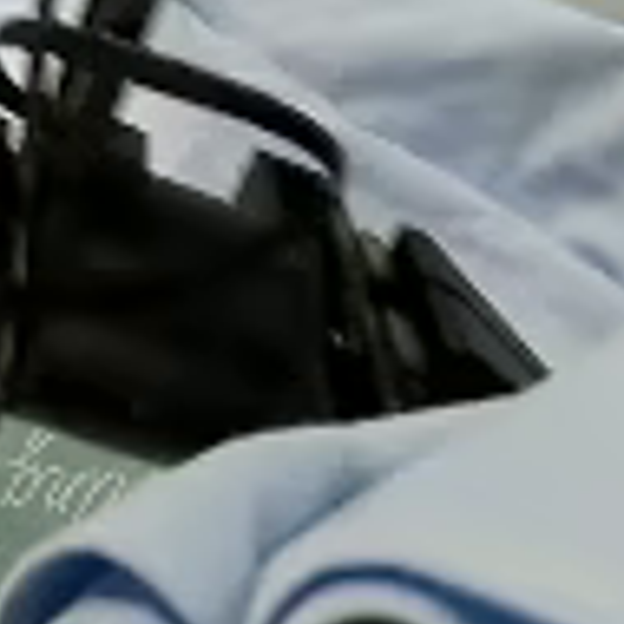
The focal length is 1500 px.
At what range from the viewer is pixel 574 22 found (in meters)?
0.421

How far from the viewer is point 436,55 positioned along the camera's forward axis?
444mm

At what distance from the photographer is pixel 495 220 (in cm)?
42.9

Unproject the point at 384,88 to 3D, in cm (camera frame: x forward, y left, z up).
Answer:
(45.6, -2.2, 6.7)

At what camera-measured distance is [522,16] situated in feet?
1.411

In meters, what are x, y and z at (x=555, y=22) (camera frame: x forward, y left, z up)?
(0.424, -0.067, 0.080)

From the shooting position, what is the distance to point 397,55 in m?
0.453

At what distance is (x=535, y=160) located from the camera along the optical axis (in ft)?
1.402

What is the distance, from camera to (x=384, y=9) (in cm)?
45.7

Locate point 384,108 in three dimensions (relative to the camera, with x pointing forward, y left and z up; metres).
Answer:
(0.457, -0.022, 0.061)

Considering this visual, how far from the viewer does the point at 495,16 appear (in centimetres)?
43.5

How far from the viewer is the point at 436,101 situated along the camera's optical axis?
1.462 ft
